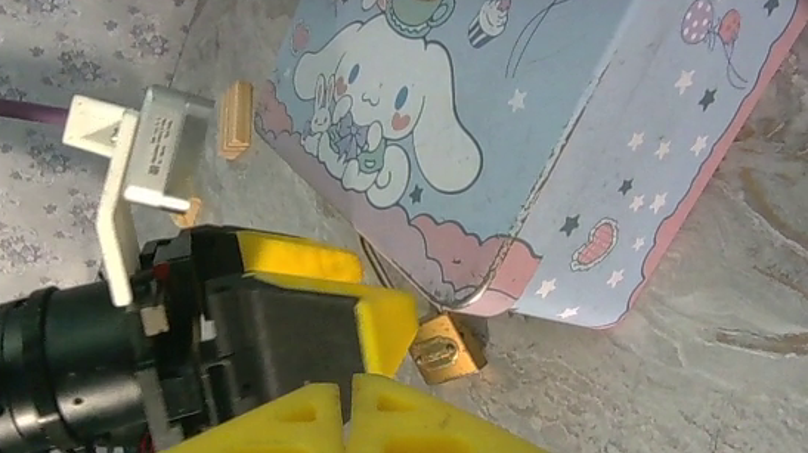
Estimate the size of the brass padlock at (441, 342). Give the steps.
True size ~ 2.5 cm
Opposite edges: (430, 319), (459, 377)
Size in the image = sqrt((459 - 430)**2 + (377 - 319)**2) = 65 px
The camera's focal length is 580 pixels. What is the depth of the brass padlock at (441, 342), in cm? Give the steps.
Distance = focal length * true size / size in the image = 580 * 2.5 / 65 = 22.3 cm
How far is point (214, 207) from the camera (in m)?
0.487
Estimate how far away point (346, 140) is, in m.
0.213
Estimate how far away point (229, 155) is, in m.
0.475
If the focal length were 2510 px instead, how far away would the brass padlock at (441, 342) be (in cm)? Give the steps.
Distance = focal length * true size / size in the image = 2510 * 2.5 / 65 = 96.5 cm
